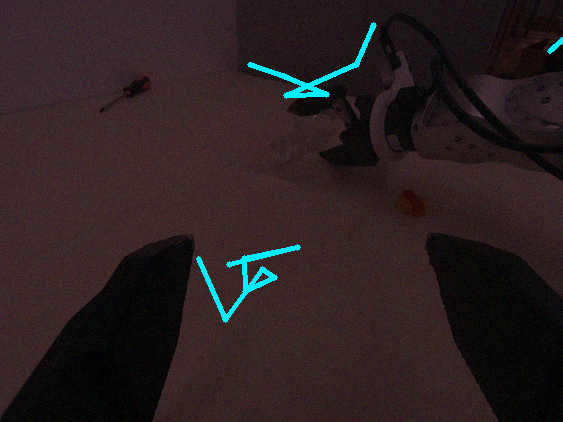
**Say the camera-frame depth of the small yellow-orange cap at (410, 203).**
13.1 in

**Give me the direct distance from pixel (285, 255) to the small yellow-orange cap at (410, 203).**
5.5 in

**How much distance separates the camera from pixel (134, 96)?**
26.3 in

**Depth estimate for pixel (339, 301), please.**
9.5 in

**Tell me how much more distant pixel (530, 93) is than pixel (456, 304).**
6.2 in

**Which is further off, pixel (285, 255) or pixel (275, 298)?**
pixel (285, 255)

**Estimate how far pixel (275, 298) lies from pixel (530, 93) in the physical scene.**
9.2 in

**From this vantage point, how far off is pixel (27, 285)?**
9.6 in

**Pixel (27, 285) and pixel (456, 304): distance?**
10.8 in

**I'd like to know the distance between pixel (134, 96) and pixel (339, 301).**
24.2 in

